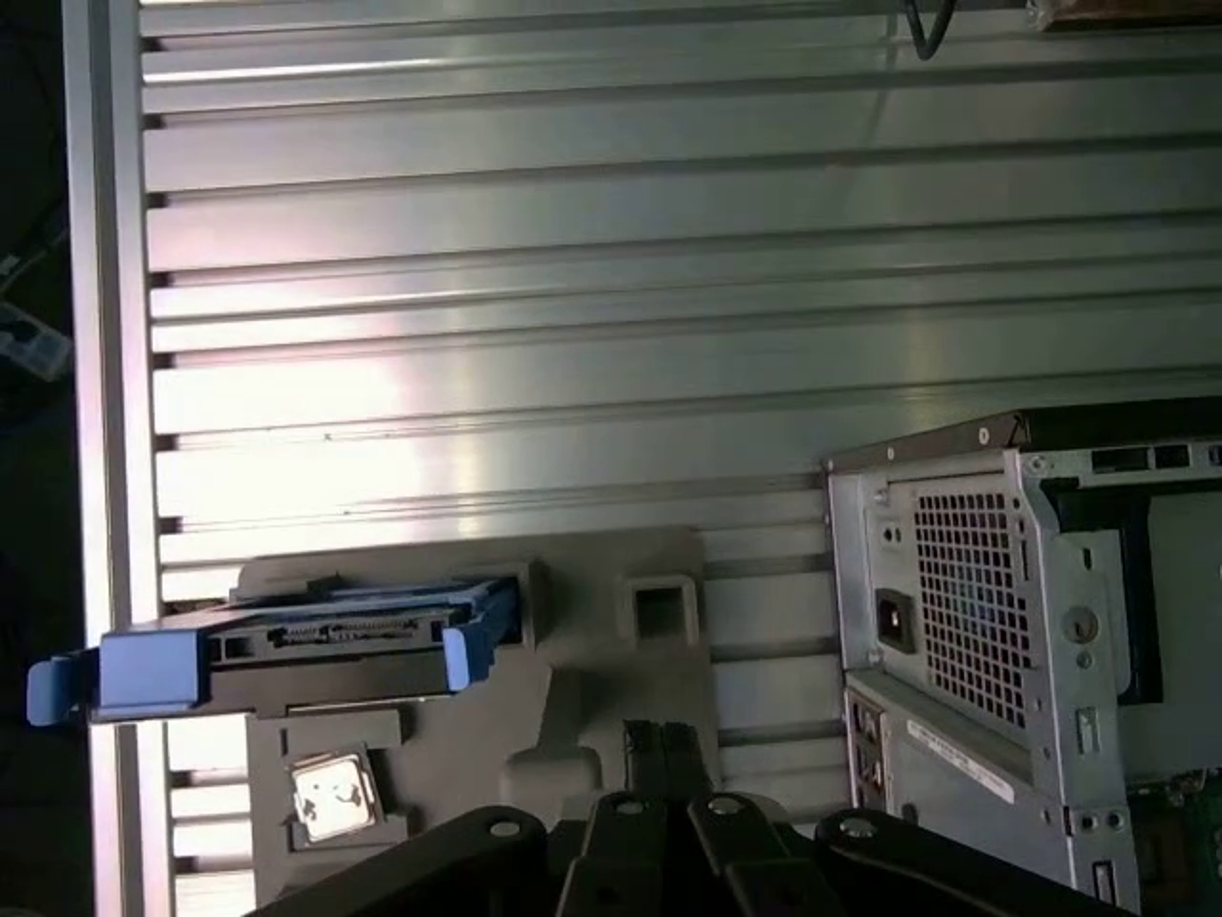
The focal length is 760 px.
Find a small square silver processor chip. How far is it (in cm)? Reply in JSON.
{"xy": [333, 788], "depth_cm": 33.4}
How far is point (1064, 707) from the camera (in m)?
0.19
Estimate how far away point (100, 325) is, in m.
0.36
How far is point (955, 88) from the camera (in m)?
0.38
